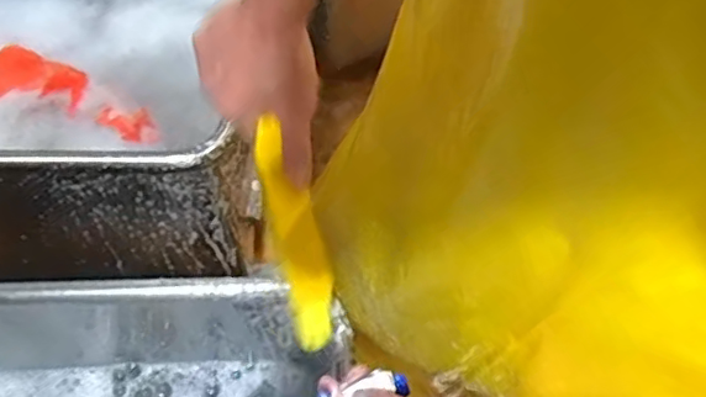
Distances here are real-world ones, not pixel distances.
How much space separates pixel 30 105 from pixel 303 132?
0.858 m

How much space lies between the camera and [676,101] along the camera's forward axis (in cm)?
19.0

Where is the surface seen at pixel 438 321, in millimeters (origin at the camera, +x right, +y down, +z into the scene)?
(54, 78, 437)

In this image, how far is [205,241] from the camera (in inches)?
35.91

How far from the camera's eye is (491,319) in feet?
1.209

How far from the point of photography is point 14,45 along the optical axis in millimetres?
1259

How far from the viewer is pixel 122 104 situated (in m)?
1.230

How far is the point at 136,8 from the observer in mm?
1345

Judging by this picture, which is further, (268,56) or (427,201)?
(268,56)

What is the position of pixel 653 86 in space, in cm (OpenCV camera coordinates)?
(8.5, -3.2, 19.5)

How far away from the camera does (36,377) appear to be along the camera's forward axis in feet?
2.925

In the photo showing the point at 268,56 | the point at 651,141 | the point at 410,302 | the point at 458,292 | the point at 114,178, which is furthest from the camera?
the point at 114,178

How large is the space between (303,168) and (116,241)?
426mm

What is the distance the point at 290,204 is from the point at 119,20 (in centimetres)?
93.1

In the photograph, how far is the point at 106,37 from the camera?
51.91 inches

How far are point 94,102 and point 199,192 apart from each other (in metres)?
0.553

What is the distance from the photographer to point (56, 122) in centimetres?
122.1

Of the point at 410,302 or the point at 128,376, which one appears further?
the point at 128,376

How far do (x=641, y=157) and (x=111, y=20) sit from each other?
4.242 feet

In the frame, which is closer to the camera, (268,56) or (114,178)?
(268,56)

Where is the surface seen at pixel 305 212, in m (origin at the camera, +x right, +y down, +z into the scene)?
(-0.039, 0.012, 0.565)

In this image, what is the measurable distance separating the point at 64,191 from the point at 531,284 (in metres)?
0.620

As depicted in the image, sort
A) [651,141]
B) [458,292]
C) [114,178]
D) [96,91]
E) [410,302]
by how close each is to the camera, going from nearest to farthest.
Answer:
[651,141]
[458,292]
[410,302]
[114,178]
[96,91]
